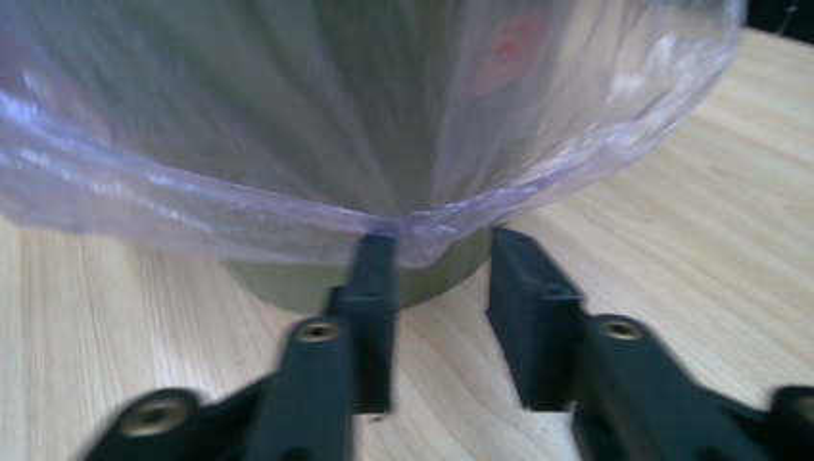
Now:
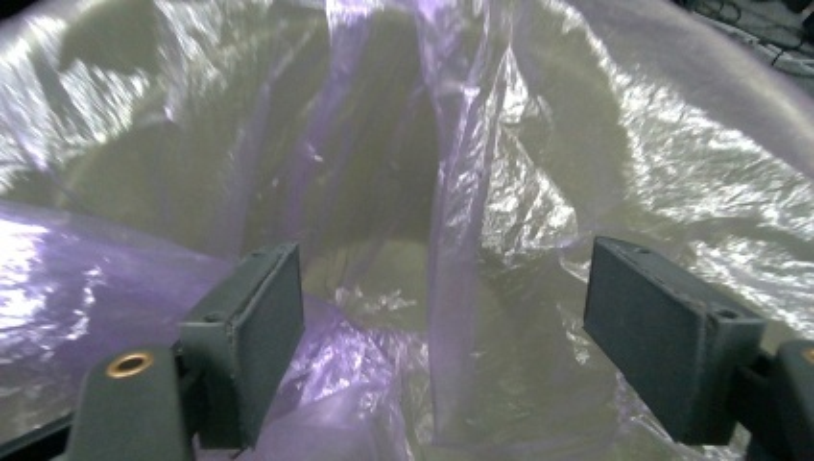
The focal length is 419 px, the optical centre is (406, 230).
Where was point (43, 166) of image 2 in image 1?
moved
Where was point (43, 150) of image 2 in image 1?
moved
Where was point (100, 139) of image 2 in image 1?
moved
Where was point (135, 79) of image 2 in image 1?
moved
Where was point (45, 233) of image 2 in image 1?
moved
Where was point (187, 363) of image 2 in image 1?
on the gripper
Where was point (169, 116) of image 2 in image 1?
moved
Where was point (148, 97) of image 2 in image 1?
moved
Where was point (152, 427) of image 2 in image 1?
on the gripper
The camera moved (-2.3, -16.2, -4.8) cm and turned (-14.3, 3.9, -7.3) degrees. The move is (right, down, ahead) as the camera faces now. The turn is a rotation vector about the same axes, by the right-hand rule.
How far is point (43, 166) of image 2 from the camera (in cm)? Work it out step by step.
Match in image 1: it moved, so can't triangulate
Depth ≈ 9.8 cm
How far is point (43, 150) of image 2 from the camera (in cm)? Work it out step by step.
Match in image 1: it moved, so can't triangulate
Depth ≈ 9.8 cm
